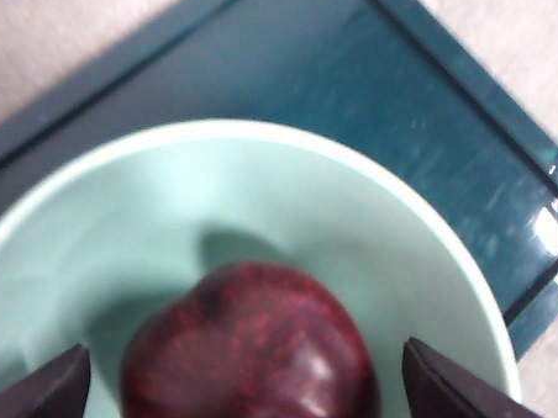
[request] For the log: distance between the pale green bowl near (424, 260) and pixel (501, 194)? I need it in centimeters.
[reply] About 8.3cm
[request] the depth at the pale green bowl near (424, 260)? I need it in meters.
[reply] About 0.132m
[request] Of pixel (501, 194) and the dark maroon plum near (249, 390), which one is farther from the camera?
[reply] Pixel (501, 194)
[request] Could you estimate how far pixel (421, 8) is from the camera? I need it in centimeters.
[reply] About 21.0cm
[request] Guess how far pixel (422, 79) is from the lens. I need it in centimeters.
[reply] About 20.7cm
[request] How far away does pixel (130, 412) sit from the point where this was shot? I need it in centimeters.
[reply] About 11.8cm
